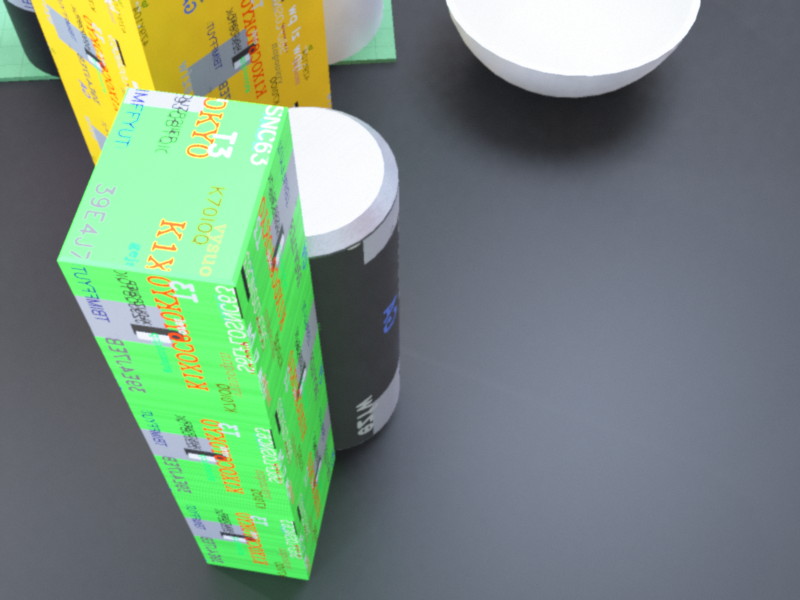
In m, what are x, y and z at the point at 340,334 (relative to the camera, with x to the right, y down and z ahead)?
(-0.018, 0.010, 0.316)

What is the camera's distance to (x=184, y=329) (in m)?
0.222

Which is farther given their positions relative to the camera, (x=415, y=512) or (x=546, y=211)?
(x=546, y=211)

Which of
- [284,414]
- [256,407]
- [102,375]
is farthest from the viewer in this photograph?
[102,375]

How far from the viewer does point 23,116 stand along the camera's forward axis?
1.564ft

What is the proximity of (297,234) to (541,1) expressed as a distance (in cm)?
29.7

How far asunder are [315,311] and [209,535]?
0.298ft

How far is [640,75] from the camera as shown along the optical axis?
17.70 inches

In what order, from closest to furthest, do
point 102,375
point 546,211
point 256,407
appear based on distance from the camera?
point 256,407 → point 102,375 → point 546,211

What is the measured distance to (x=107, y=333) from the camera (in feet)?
0.755

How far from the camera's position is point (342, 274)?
29.0cm

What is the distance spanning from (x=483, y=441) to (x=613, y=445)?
0.048 m

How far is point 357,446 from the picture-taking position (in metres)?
0.391

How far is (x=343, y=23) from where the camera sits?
0.473 m

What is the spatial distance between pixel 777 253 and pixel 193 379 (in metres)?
0.284

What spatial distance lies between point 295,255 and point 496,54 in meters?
0.213

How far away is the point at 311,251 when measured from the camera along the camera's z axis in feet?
0.914

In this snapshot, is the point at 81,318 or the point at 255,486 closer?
the point at 255,486

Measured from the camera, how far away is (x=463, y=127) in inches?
18.61

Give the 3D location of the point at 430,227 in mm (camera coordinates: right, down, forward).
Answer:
(13, -31, 444)

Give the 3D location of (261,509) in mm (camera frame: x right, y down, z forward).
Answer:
(-41, 62, 310)

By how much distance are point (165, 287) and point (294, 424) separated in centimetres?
9.2
